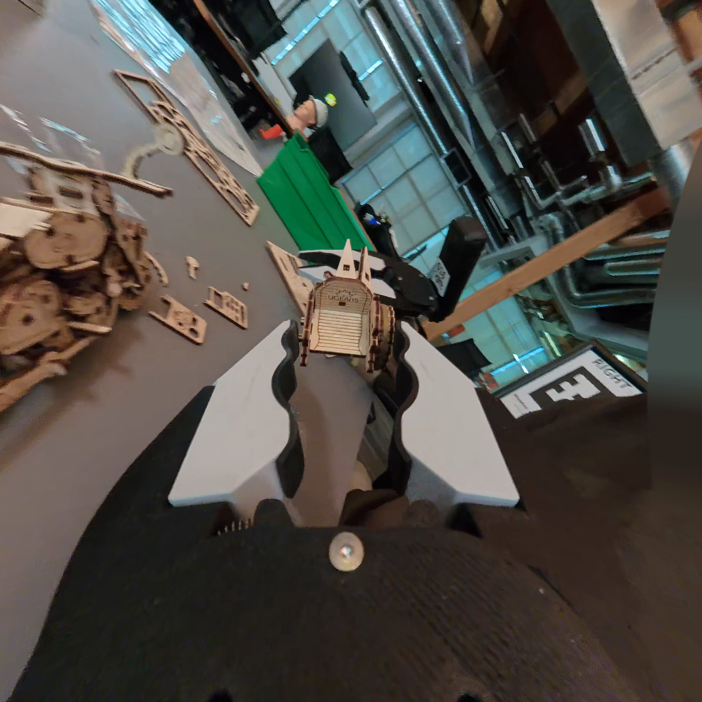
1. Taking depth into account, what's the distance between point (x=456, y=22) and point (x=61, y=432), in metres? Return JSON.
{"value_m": 5.491}
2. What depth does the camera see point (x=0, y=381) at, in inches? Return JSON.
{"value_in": 3.3}
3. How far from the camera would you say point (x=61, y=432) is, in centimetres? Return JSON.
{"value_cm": 10.4}
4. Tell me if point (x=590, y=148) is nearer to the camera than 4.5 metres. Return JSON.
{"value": true}
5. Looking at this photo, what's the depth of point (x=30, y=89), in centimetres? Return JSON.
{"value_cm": 17.2}
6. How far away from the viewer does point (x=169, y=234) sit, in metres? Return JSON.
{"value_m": 0.216}
